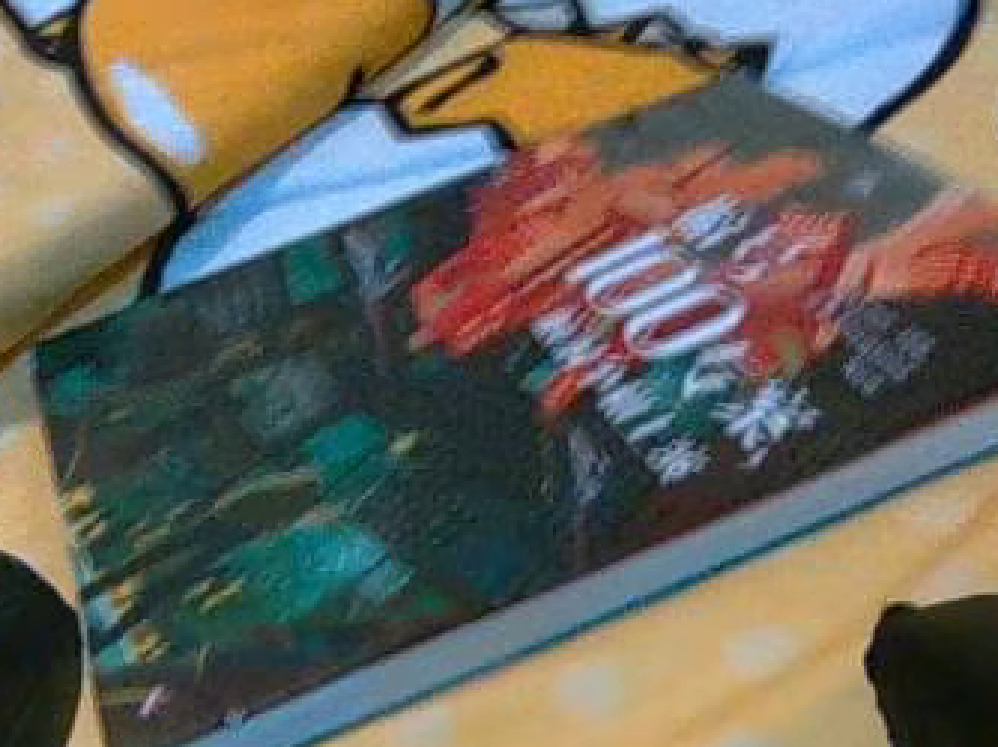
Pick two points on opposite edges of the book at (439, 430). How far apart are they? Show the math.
Actual span ≈ 20.1 cm
Edges: (81, 587), (976, 197)
Apparent span = √((976 − 81)² + (587 − 197)²) = 976 px
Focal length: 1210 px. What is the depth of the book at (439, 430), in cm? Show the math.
Depth = focal length × actual span / apparent span = 1210 × 20.1 / 976 = 24.9 cm
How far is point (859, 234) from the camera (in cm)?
25.6
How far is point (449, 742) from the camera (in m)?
0.200
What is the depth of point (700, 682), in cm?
19.6
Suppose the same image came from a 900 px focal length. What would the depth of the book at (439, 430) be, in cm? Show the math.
Depth = focal length × actual span / apparent span = 900 × 20.1 / 976 = 18.5 cm
